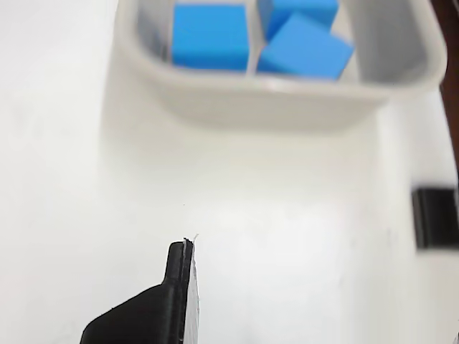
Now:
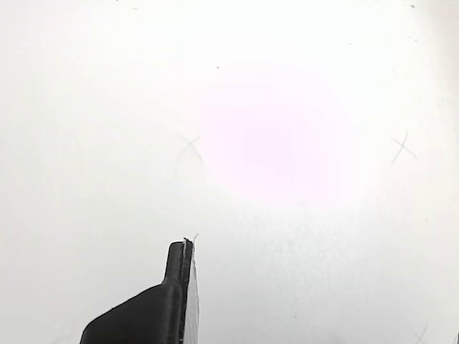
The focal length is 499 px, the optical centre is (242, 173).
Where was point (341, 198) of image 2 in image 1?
out of view
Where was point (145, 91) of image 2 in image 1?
out of view
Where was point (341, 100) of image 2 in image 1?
out of view
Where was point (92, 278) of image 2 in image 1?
out of view
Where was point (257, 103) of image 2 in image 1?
out of view
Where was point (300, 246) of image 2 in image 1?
out of view
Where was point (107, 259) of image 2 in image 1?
out of view
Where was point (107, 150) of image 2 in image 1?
out of view
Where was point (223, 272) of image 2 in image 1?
out of view
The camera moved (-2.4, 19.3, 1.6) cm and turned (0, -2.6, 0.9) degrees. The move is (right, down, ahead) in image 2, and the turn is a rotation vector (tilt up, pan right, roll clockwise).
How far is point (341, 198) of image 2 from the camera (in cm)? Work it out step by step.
Match in image 1: out of view, so can't triangulate
Depth by eye: about 22.9 cm
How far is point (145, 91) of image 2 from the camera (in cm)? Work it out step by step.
Match in image 1: out of view, so can't triangulate
Depth by eye: about 24.4 cm
